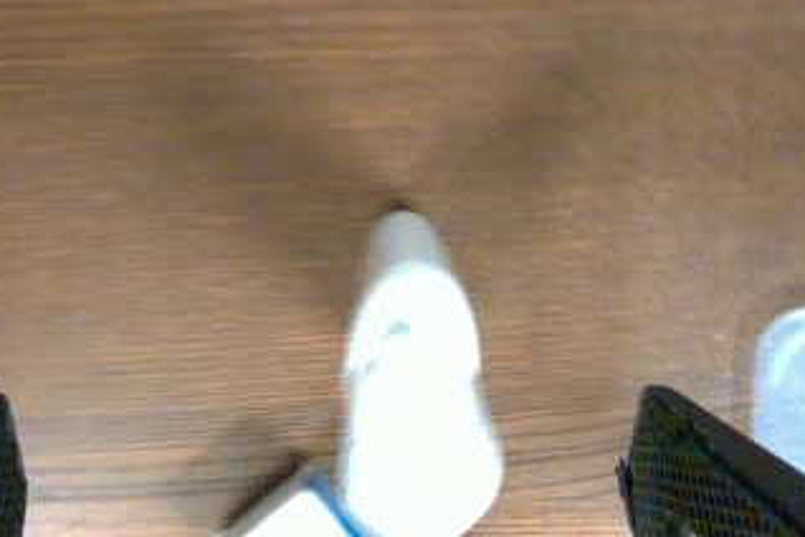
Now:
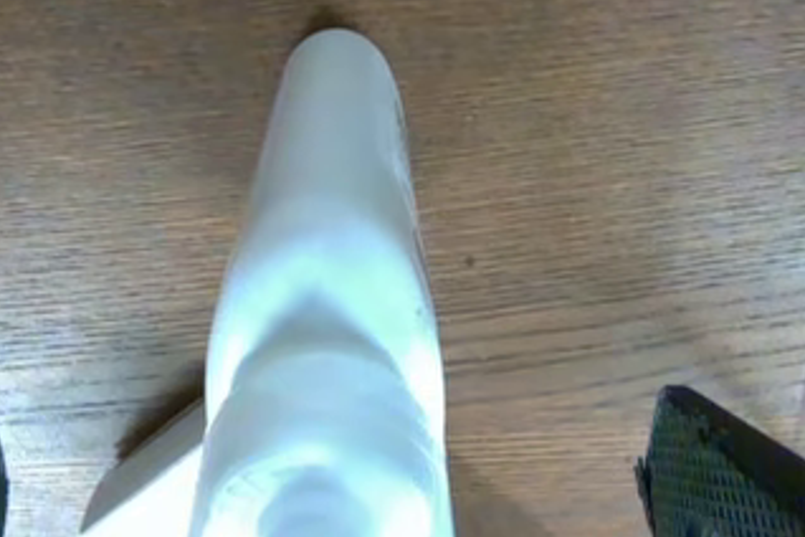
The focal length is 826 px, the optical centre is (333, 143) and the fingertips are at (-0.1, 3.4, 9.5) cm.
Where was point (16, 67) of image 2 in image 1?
[199, 226]
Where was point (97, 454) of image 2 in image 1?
[208, 525]
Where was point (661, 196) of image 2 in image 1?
[612, 334]
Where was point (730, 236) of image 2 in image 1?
[660, 366]
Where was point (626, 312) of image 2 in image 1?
[593, 421]
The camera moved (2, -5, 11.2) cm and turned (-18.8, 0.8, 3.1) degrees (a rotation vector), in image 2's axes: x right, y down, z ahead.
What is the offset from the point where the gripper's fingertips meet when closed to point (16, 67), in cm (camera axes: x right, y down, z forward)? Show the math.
Same point in image 1: (199, 226)
Lens distortion: small
Without the rotation = (199, 226) rotated by (18.8, -0.8, -3.1) degrees = (182, -41)
Shift in x = 182 − 16 = 166 px
Pixels from centre = 182 − 333 = -151 px
Depth = (focal length × move right − pixels from centre × move ahead) / shift = (826 × 2 − (-151) × 11.2) / 166 = (1652 − (-1691.2)) / 166 = 3343.2 / 166 = 20.1 cm
Right of the camera = (x − centre x) × depth / focal length = (16 − 333) × 20.1 / 826 = -7.7 cm
Down from the camera = (y − centre y) × depth / focal length = (67 − 143) × 20.1 / 826 = -1.8 cm
From the fingertips = (right, down, depth) − fingertips = (-7.7, -1.8, 20.1) − (-0.1, 3.4, 9.5) = (-7.6, -5.2, 10.6) cm
Between the fingers? no
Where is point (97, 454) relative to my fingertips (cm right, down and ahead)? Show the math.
Same point in image 1: (208, 525)
Lens distortion: small
Without the rotation = (208, 525) rotated by (18.8, -0.8, -3.1) degrees = (220, 236)
Shift in y = 236 − 454 = -218 px
Pixels from centre = 236 − 143 = 93 px
Depth = (focal length × move down − pixels from centre × move ahead) / shift = (826 × (-5) − 93 × 11.2) / (-218) = (-4130 − 1041.6) / (-218) = -5171.6 / (-218) = 23.7 cm
Right of the camera = (x − centre x) × depth / focal length = (97 − 333) × 23.7 / 826 = -6.8 cm
Down from the camera = (y − centre y) × depth / focal length = (454 − 143) × 23.7 / 826 = 8.9 cm
From the fingertips = (right, down, depth) − fingertips = (-6.8, 8.9, 23.7) − (-0.1, 3.4, 9.5) = (-6.7, 5.5, 14.2) cm
Between the fingers? no
